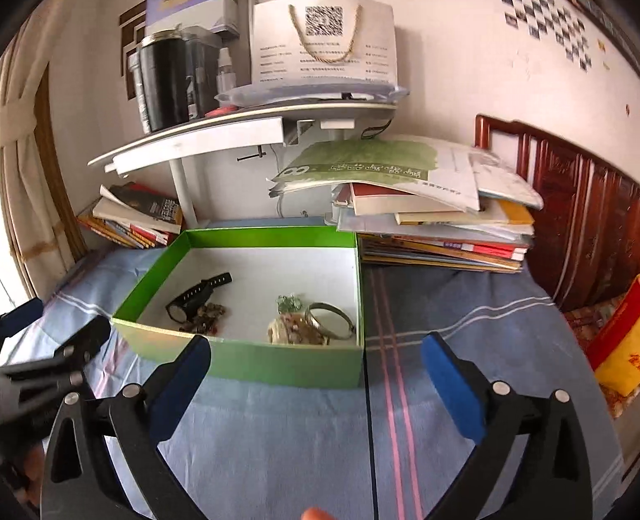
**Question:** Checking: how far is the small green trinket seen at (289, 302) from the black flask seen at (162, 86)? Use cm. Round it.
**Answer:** around 35 centimeters

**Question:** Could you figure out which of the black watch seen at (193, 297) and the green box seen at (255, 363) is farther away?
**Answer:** the black watch

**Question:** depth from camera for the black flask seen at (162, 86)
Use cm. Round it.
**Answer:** around 23 centimeters

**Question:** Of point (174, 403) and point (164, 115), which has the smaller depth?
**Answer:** point (174, 403)

